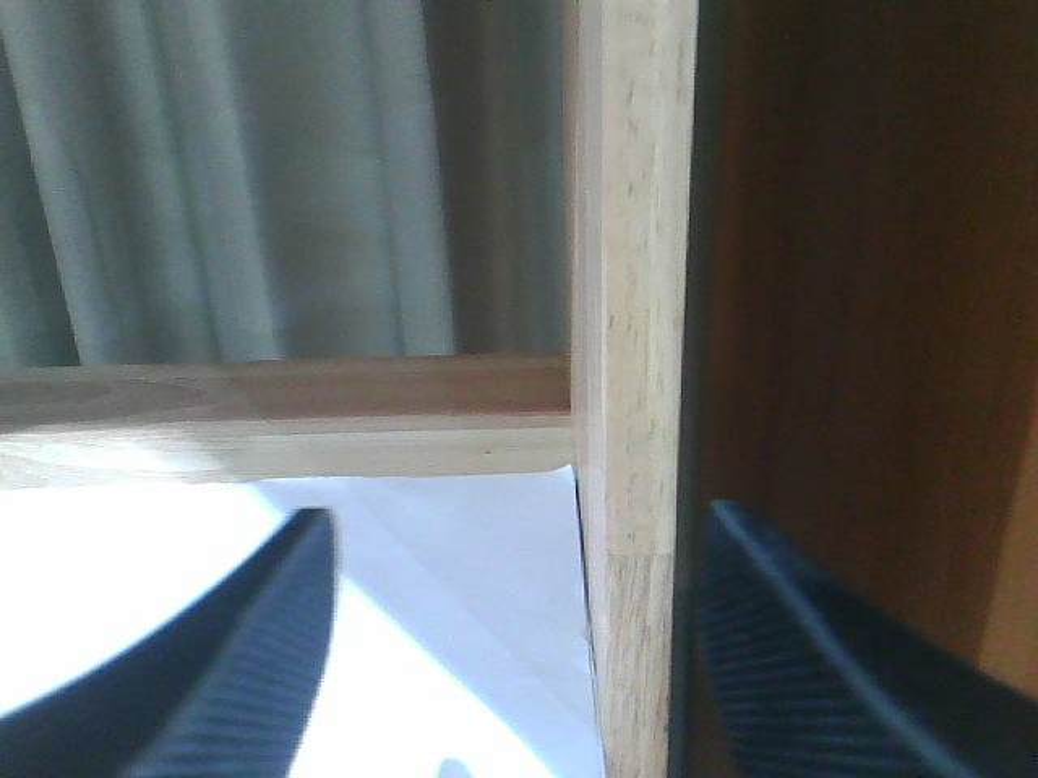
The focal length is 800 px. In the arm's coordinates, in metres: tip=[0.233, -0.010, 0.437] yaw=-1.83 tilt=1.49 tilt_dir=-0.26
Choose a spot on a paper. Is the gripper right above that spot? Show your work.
Paper: at (454, 550)
Spot straight below the gripper: below the image
Error right in the image ≈ -0.026 m
Error up in the image ≈ 0.167 m
Image right, in the arm's axes = (cos(yaw), sin(yaw)) = (cos(-1.83), sin(-1.83)) = (-0.256, -0.967)
Image up, in the arm's axes = (-sin(yaw), cos(yaw)) = (0.967, -0.256)
Move = error right × image right + error up × image up = -0.026 × (-0.256, -0.967) + 0.167 × (0.967, -0.256) = (0.168, -0.018) m
New position = tip + move = (0.233, -0.010) + (0.168, -0.018) = (0.401, -0.028) m
Length of the move = √(0.168² + (-0.018)²) = 0.169 m
Lined up (within 0.02 m)? 0.169 ≥ 0.02, so no
